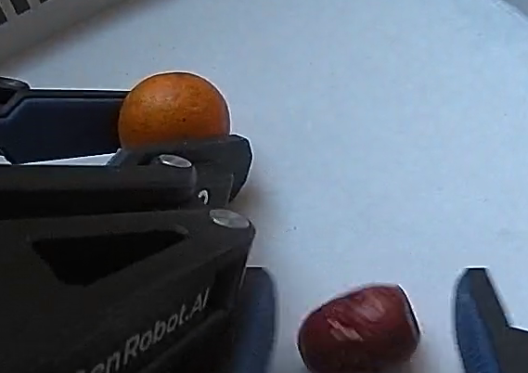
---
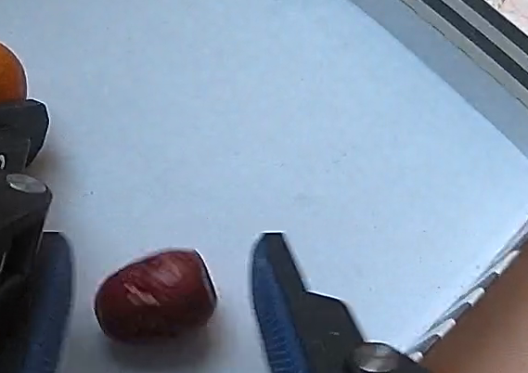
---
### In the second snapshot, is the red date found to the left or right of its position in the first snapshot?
Left

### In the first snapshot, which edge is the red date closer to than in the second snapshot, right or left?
Right

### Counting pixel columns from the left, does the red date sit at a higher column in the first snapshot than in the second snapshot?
Yes

